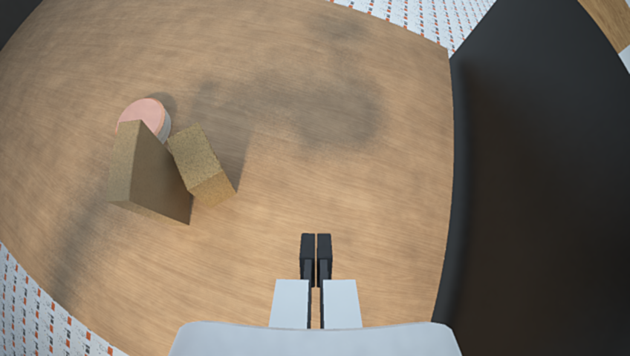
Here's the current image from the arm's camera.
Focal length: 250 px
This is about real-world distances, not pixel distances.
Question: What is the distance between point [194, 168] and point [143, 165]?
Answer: 52 millimeters

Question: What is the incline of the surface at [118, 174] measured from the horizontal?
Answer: 0 degrees

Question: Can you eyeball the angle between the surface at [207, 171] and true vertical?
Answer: 90 degrees

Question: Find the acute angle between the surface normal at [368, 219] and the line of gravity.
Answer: 0 degrees

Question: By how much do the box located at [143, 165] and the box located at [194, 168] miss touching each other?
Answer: 4 millimeters

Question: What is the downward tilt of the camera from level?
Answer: 70 degrees

